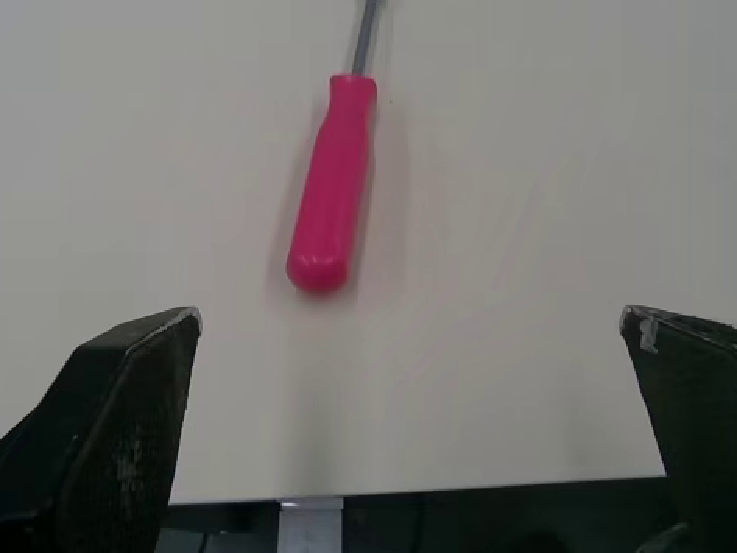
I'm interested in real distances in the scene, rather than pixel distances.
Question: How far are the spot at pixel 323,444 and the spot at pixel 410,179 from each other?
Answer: Around 10.0 centimeters.

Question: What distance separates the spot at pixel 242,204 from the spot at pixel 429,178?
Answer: The distance is about 6.9 centimeters.

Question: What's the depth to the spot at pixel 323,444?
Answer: It's 18.9 centimeters away.

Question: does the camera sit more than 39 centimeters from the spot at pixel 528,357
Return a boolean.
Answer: False

